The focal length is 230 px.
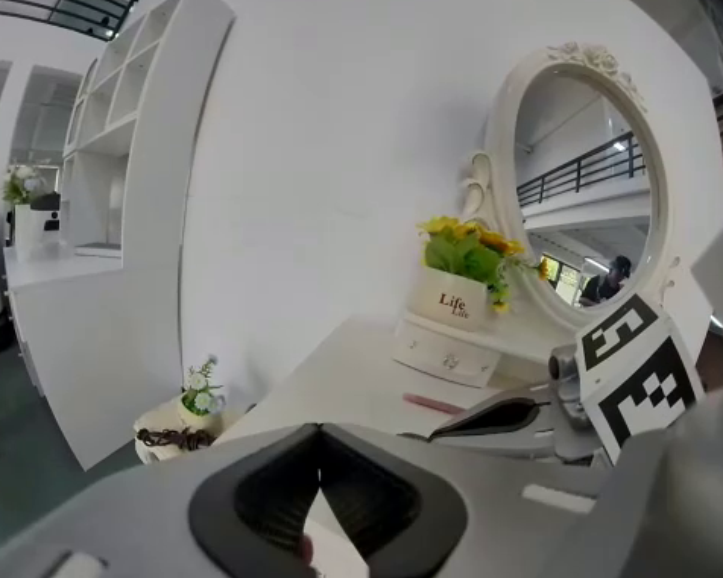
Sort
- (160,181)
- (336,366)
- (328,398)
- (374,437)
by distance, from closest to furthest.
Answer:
(374,437) < (328,398) < (336,366) < (160,181)

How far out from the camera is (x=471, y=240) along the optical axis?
0.352 metres

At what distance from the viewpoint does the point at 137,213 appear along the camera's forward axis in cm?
53.2

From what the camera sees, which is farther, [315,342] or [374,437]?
[315,342]

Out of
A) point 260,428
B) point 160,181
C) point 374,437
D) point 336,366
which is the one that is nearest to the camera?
point 374,437

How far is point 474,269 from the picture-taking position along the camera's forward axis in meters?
0.356

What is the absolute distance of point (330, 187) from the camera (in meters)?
0.570

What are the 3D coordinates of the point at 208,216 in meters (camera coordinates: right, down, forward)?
(-0.532, -0.276, 0.696)

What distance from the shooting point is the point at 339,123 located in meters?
0.532

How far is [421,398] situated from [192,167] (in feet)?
3.438

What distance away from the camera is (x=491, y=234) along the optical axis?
0.342m

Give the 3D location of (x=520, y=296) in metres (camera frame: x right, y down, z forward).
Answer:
(0.331, 0.010, 0.446)

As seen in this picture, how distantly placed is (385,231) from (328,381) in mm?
379

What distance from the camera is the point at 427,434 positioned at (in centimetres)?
23.4

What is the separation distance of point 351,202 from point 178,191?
68.5cm

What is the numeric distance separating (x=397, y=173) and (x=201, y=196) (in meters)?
0.695

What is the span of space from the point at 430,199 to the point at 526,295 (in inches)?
11.04

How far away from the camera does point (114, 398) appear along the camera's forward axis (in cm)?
49.4

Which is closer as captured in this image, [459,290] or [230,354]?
[459,290]

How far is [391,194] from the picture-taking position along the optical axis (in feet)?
1.709

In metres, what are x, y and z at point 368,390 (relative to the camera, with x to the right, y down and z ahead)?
(0.012, 0.137, 0.293)

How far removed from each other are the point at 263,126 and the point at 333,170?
1.001 ft

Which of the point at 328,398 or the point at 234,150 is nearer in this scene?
the point at 328,398
